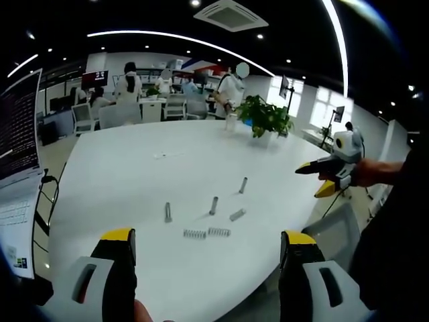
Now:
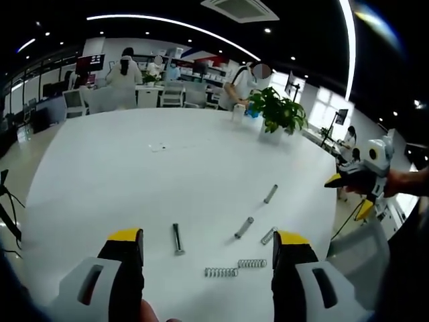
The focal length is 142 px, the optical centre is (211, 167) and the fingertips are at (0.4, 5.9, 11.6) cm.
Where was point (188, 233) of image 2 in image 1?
[178, 214]
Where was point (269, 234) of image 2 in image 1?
[237, 213]
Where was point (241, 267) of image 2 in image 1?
[211, 233]
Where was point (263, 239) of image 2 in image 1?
[231, 217]
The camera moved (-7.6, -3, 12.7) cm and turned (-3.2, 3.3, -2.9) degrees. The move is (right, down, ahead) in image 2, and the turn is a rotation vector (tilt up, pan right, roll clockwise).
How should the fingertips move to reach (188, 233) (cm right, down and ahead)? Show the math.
In image 1: (178, 214)
Lens distortion: too large to triangulate
Depth ≈ 23.4 cm
Right of the camera ≈ -4.0 cm
Down from the camera ≈ 11.9 cm
From the fingertips = (right, down, depth) − fingertips = (-4.0, 11.9, 23.4) − (0.4, 5.9, 11.6) = (-4.4, 6.0, 11.8) cm
Between the fingers? no
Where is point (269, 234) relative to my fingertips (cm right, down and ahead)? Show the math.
In image 1: (237, 213)
Lens distortion: too large to triangulate
Depth ≈ 25.6 cm
Right of the camera ≈ 12.1 cm
Down from the camera ≈ 14.0 cm
From the fingertips = (right, down, depth) − fingertips = (12.1, 14.0, 25.6) − (0.4, 5.9, 11.6) = (11.7, 8.1, 14.0) cm
Between the fingers? no
